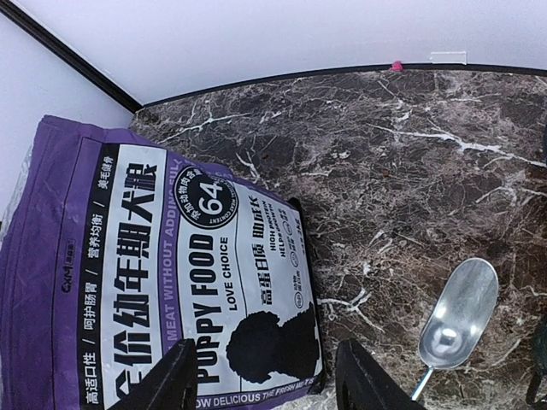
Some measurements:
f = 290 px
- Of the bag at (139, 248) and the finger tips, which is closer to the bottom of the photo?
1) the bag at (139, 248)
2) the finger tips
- 2
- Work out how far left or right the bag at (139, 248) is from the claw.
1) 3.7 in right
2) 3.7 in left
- 2
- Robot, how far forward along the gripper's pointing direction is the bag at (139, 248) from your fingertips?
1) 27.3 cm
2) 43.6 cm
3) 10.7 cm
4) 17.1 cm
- 3
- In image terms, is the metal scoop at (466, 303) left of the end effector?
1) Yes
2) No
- 2
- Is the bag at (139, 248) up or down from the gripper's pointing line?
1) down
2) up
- 1
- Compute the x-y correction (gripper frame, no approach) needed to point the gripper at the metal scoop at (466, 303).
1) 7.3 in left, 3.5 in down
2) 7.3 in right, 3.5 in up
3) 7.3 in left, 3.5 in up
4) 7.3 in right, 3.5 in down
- 4
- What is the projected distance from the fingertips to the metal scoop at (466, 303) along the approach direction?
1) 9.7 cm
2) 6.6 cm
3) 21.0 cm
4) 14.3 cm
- 1
